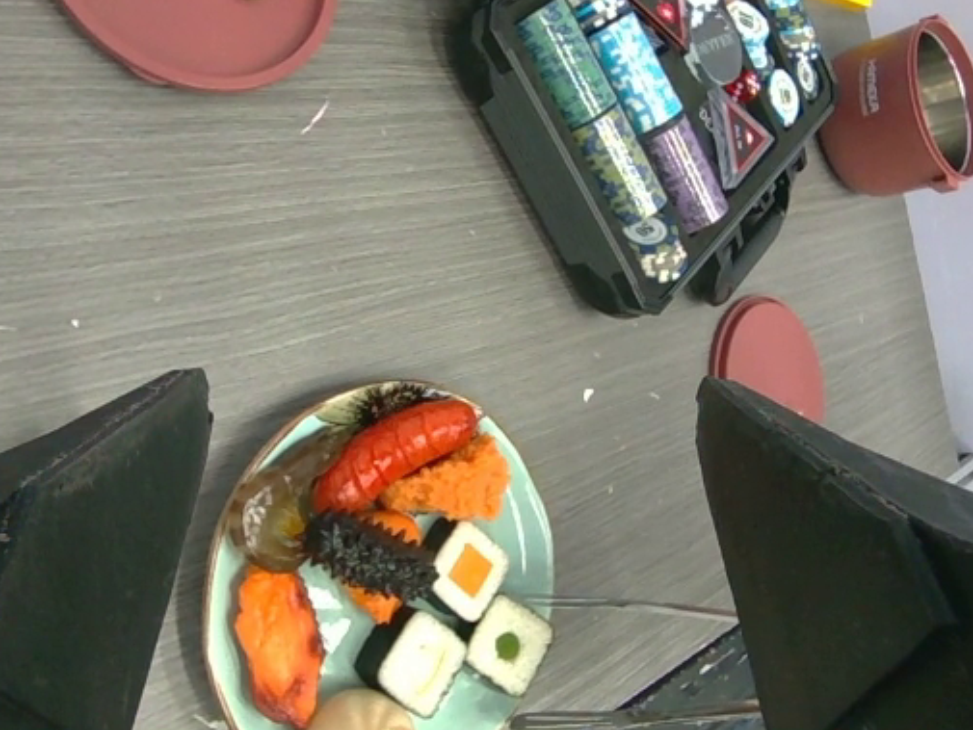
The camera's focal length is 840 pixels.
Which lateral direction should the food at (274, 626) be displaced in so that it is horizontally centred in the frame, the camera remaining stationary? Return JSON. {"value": "right"}
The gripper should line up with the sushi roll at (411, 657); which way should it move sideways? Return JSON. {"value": "left"}
